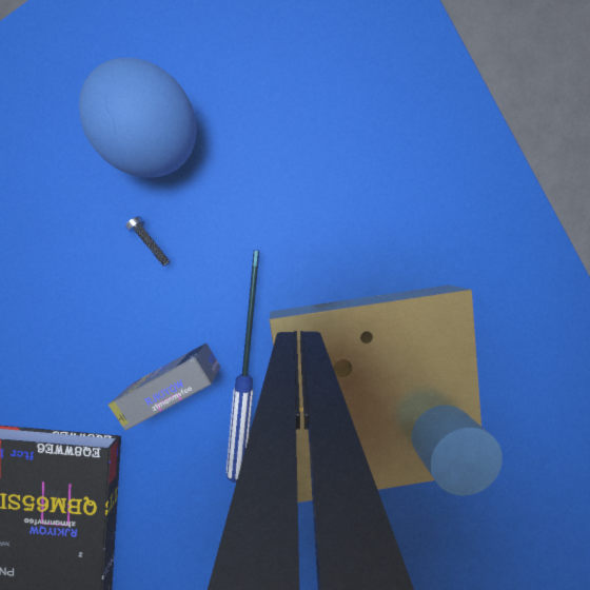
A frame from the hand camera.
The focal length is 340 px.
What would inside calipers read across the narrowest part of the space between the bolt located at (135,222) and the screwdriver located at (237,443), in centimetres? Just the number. 5.1
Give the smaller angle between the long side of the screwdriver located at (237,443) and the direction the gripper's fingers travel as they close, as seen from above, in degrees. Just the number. 83
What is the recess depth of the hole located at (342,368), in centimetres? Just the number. 1.0
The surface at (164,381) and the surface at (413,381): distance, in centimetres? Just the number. 14.8
